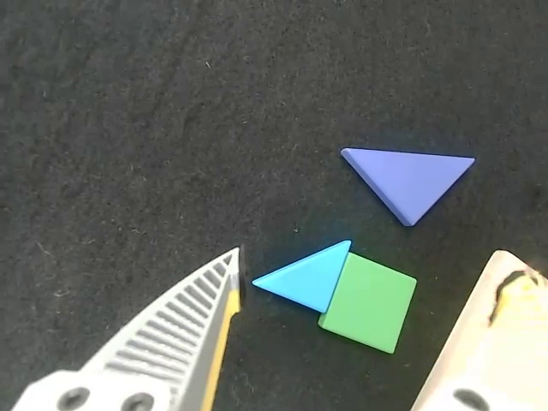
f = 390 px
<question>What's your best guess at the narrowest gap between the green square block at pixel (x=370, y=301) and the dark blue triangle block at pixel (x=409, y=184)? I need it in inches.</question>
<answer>0.8</answer>
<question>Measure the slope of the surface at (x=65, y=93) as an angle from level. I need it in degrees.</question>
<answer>0</answer>
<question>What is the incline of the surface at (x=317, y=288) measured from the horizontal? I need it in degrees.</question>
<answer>0</answer>
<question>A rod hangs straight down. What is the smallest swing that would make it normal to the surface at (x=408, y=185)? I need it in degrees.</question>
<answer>2</answer>
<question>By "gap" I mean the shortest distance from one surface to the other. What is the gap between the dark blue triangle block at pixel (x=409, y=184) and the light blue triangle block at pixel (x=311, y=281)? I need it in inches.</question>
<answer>1.0</answer>
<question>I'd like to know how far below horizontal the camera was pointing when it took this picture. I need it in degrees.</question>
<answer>79</answer>
